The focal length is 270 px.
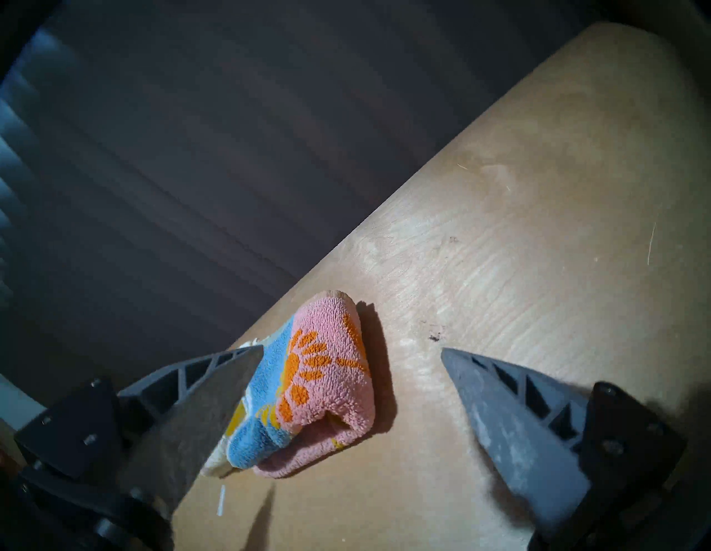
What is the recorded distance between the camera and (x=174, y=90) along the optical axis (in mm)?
721

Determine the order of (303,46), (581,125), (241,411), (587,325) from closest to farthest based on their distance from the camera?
(587,325)
(581,125)
(241,411)
(303,46)

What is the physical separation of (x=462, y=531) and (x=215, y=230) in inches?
45.48

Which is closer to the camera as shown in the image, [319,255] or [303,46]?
[303,46]

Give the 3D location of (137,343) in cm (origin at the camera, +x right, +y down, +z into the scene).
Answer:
(-128.7, 41.9, 145.8)

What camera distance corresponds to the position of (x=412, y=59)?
2.309 ft

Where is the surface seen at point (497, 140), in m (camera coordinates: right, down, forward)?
(0.179, -0.164, 0.306)

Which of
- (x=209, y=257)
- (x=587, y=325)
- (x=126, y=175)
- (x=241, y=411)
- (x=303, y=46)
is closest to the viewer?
(x=587, y=325)

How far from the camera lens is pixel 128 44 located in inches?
23.66

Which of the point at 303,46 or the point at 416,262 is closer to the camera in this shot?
the point at 416,262

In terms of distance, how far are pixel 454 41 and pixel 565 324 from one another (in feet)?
2.89

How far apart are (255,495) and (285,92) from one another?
944 mm

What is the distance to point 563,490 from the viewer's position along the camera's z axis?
44 millimetres

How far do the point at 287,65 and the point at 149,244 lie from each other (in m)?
0.90

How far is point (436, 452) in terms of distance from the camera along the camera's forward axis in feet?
0.57

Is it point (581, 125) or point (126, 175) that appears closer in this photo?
point (581, 125)

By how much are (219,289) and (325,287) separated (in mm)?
994

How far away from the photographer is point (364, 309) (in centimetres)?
32.6

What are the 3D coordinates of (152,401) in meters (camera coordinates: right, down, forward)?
(-0.053, 0.034, 0.063)

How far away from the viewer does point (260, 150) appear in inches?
34.19

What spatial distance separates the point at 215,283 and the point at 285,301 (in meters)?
0.84

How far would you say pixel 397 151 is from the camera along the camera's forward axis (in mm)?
886

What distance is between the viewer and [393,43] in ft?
2.22
